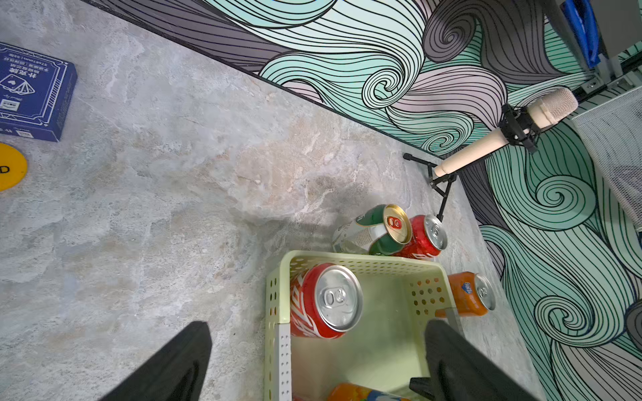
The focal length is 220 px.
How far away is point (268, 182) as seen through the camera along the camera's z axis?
0.353 meters

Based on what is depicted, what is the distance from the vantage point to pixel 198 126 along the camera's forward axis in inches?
12.84

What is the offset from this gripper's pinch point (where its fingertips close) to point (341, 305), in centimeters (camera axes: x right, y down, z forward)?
(2.3, 3.7, 11.1)

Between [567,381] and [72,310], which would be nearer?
[72,310]

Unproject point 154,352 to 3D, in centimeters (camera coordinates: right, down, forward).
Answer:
(-15.4, 13.2, 21.3)

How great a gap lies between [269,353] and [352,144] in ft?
1.353

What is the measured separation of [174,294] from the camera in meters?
0.238

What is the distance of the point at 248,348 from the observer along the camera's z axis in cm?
25.6

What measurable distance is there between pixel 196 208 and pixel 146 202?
5.0 centimetres

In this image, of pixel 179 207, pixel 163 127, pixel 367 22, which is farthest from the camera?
pixel 367 22

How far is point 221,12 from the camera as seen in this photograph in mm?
365

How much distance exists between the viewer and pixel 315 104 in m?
0.497

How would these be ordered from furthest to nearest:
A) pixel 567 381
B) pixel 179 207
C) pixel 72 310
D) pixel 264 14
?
1. pixel 567 381
2. pixel 264 14
3. pixel 179 207
4. pixel 72 310

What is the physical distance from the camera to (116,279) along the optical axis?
219mm

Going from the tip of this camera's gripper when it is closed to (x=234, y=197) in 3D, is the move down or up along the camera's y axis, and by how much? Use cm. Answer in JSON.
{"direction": "up", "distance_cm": 5.9}

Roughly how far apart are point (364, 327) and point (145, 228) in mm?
316

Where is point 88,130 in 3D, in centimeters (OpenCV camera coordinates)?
(-25.7, -7.8, 25.2)

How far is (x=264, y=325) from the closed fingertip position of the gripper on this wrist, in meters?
0.208

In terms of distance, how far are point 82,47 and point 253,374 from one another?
1.397 ft

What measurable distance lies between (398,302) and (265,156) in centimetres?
33.0

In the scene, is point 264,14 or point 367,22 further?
point 367,22

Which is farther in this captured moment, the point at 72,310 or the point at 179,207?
the point at 179,207

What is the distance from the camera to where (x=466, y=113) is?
64.2 centimetres

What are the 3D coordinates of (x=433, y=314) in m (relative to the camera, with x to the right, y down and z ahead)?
(0.190, 0.168, 0.367)

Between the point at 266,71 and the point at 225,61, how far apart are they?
7.9 cm

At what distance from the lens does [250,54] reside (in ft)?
1.399

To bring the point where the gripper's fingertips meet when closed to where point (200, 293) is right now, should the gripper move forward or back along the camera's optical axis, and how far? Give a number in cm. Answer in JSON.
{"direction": "forward", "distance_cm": 15.6}
